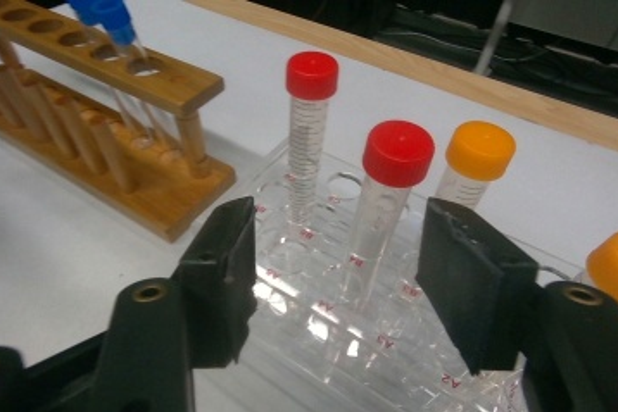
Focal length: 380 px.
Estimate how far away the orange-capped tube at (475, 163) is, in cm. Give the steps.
Physical size ≈ 2.0 cm
Endpoints: (446, 153), (503, 173)
Size in the image = √((503 − 446)² + (173 − 153)²) = 60 px
Distance = focal length × physical size / size in the image = 380 × 2.0 / 60 = 12.7 cm
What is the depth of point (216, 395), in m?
0.181
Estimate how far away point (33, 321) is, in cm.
20.2
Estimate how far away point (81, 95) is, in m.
0.317
